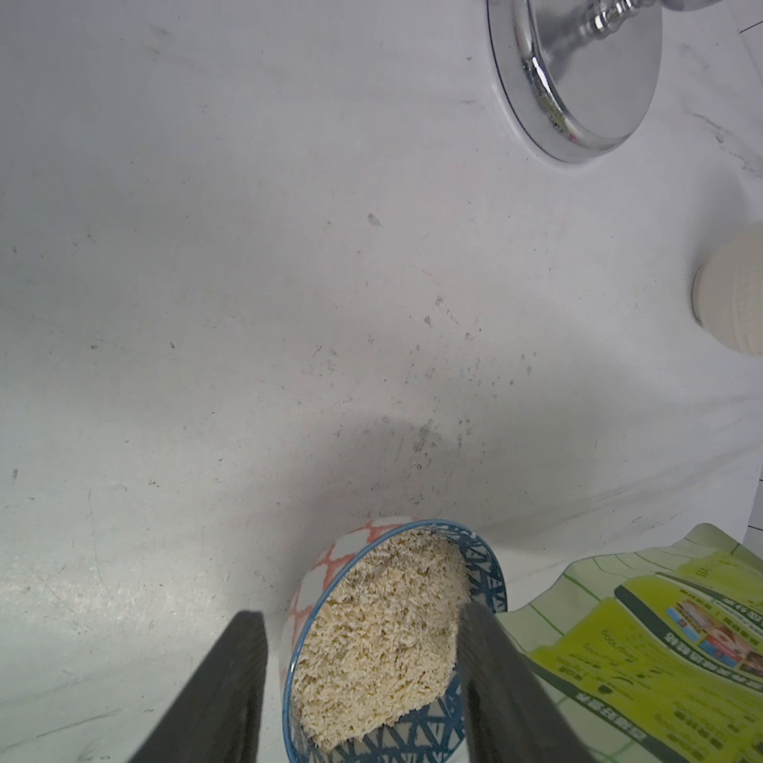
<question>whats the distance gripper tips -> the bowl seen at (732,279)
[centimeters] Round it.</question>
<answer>42 centimeters</answer>
